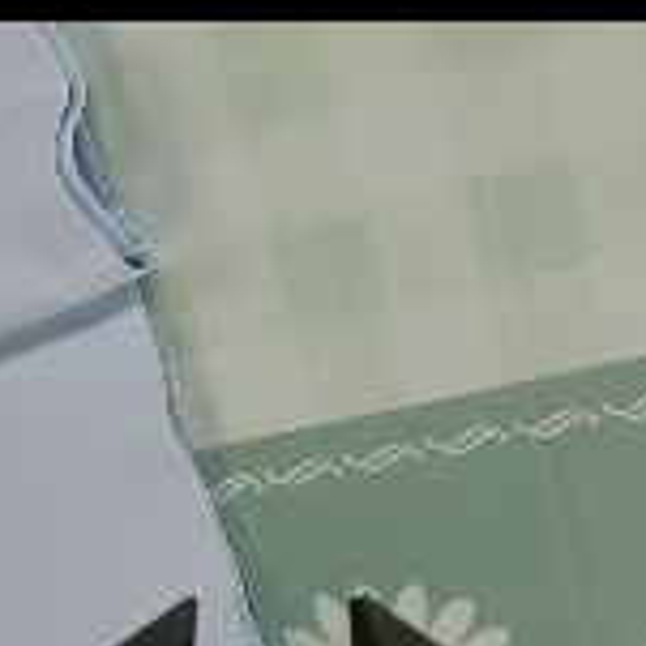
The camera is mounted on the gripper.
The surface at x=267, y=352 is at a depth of 41.7cm.
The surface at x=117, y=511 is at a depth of 44.2cm.
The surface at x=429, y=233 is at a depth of 39.7cm.
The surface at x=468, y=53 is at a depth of 38.4cm.
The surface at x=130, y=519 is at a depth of 44.1cm.
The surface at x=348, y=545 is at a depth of 42.4cm.
